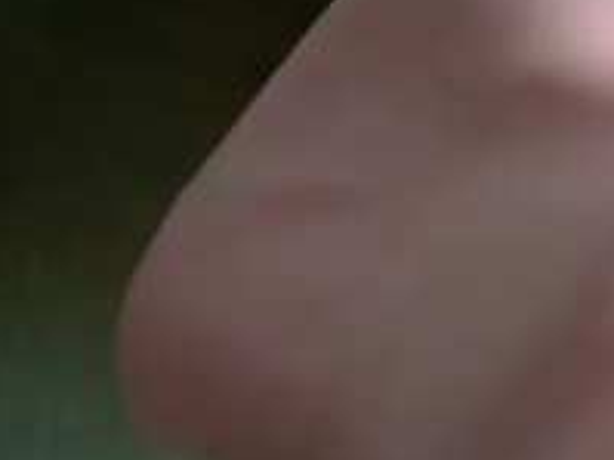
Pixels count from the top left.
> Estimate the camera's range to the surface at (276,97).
7.5 inches
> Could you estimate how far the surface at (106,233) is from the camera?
7.2 inches
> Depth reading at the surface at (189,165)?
7.4 inches
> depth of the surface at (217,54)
7.5 inches
